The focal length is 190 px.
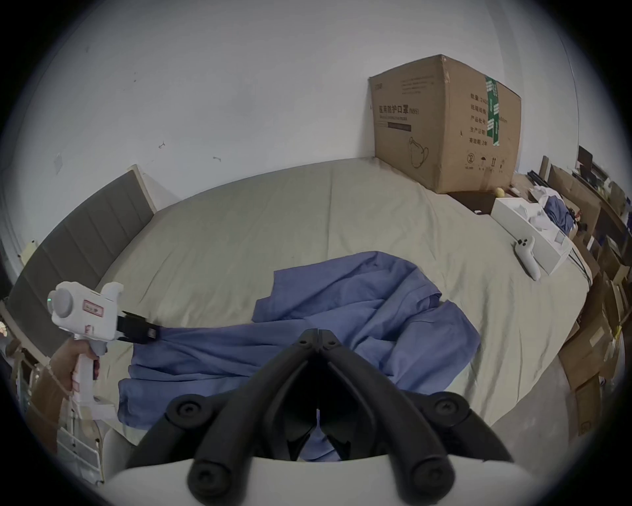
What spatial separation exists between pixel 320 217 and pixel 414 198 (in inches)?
12.45

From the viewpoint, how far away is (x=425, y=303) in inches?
9.16

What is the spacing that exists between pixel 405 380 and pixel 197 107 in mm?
1296

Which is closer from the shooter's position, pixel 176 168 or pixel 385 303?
pixel 385 303

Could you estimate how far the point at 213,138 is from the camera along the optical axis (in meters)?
0.813

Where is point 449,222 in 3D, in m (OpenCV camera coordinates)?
(0.356, -0.083, 0.412)

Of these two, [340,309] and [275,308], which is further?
[275,308]

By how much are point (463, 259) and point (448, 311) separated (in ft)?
0.560

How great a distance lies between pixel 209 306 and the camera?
1.014 feet

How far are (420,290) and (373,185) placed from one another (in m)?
0.484

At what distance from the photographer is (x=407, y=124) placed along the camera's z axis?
585 millimetres

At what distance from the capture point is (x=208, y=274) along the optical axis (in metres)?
0.380

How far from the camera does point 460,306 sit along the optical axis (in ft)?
0.782

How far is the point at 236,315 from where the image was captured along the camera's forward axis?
0.949 feet

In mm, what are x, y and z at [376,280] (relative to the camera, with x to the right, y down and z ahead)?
(97, 43, 289)

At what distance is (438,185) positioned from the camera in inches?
21.08

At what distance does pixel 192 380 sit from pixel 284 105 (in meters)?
1.110

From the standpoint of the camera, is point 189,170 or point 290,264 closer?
point 290,264

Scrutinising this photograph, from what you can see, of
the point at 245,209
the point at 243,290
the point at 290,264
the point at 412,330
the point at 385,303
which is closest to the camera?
the point at 412,330

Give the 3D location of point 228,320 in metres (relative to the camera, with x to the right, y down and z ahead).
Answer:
(-0.147, 0.113, 0.283)

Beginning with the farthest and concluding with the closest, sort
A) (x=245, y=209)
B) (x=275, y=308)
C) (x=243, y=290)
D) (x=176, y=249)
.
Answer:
(x=245, y=209) → (x=176, y=249) → (x=243, y=290) → (x=275, y=308)

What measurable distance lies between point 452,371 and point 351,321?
5.98 inches

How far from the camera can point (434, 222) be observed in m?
0.416
